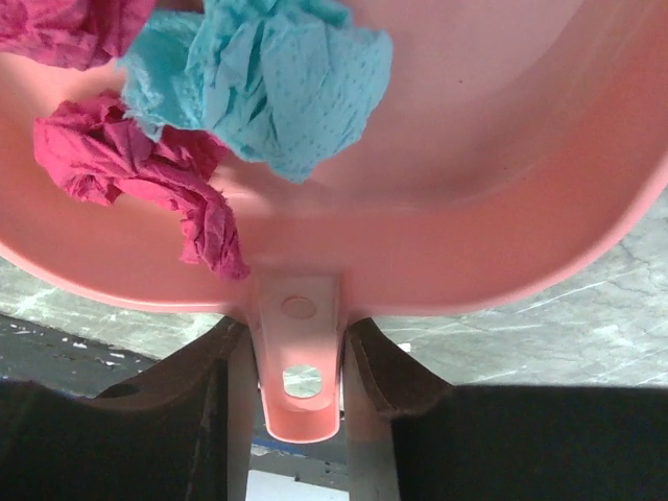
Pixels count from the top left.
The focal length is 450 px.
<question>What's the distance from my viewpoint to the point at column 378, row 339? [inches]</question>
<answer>4.0 inches</answer>
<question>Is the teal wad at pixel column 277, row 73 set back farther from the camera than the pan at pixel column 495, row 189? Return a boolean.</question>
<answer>false</answer>
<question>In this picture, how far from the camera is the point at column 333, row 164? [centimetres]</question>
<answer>11.6 centimetres</answer>
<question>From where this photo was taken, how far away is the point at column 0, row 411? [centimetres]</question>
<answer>3.2 centimetres</answer>
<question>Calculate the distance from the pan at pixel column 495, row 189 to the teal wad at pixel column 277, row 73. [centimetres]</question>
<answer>6.8 centimetres</answer>
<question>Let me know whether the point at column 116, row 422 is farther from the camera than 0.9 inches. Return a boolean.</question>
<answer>true</answer>
